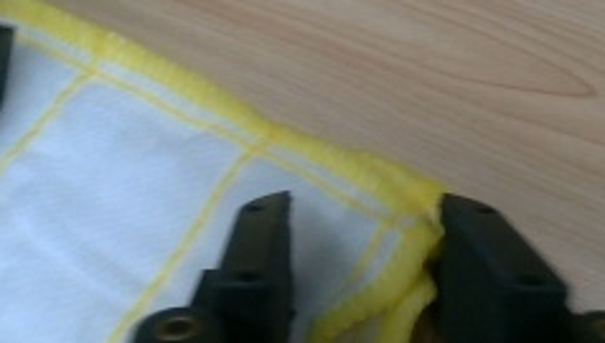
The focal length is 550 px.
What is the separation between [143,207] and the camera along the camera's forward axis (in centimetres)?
10.1

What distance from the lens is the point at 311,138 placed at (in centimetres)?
11.4

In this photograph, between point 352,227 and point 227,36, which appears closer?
point 352,227

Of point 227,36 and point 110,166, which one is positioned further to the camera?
point 227,36

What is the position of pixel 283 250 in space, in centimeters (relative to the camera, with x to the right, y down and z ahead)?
(-0.3, 1.2, 8.3)

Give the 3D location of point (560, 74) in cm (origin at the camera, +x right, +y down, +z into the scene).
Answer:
(6.3, -2.3, 13.5)

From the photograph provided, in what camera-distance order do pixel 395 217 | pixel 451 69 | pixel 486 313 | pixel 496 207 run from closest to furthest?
1. pixel 486 313
2. pixel 395 217
3. pixel 496 207
4. pixel 451 69

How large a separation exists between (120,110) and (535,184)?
0.090m

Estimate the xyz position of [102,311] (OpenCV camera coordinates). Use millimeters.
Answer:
(-34, 24, 92)

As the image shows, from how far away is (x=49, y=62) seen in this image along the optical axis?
139 millimetres

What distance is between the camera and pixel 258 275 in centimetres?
7.1

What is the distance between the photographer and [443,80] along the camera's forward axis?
137 millimetres

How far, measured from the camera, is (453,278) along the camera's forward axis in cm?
8.4

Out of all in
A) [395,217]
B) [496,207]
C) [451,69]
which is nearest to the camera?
[395,217]

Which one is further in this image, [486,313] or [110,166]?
[110,166]

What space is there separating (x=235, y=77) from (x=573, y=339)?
0.337 feet

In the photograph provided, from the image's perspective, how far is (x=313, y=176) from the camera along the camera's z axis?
0.102 metres

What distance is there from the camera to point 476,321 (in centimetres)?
7.5

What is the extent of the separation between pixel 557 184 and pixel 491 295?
0.060 m

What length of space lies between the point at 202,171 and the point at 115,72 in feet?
0.132

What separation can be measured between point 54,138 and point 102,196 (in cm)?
2.4

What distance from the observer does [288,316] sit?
8.3 centimetres

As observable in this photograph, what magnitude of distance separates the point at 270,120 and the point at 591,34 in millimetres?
84
